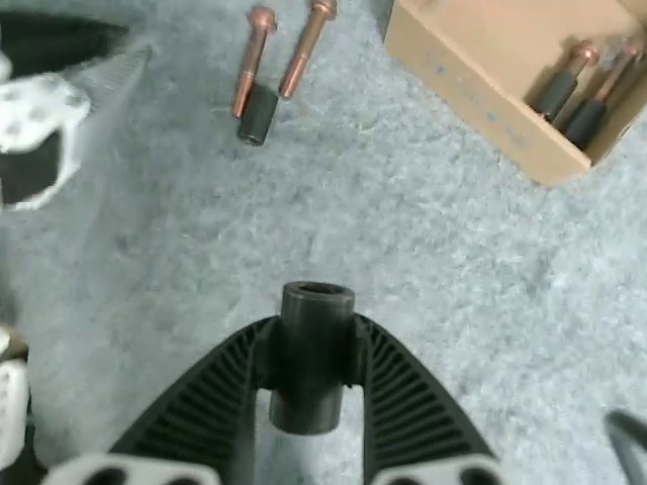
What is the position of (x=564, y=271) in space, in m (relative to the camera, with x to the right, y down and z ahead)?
(0.149, 0.018, 0.298)

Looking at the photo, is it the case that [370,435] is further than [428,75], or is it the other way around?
[428,75]

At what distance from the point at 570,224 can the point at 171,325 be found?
0.264 metres

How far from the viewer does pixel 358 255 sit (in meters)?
0.291

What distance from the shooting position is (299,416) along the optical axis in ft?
0.383

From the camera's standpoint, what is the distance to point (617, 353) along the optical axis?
0.293 m

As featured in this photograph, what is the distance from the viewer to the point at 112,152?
29.2 centimetres

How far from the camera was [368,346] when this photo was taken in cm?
11.3

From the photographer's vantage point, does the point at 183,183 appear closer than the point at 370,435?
No

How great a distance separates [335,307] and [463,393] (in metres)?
0.201

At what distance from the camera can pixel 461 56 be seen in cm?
26.2

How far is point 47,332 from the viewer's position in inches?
10.85

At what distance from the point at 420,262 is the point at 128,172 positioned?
19.4cm

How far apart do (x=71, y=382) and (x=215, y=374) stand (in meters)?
0.223

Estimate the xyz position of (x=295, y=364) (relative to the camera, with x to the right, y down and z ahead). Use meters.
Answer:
(-0.010, 0.031, 0.115)

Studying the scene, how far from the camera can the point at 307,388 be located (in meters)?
0.115

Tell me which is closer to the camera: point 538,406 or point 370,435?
point 370,435

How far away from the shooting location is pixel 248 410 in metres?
0.093

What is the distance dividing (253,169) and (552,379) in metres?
0.233

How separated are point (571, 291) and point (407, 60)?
0.608 ft

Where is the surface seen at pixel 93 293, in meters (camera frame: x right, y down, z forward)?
(-0.148, 0.031, 0.280)
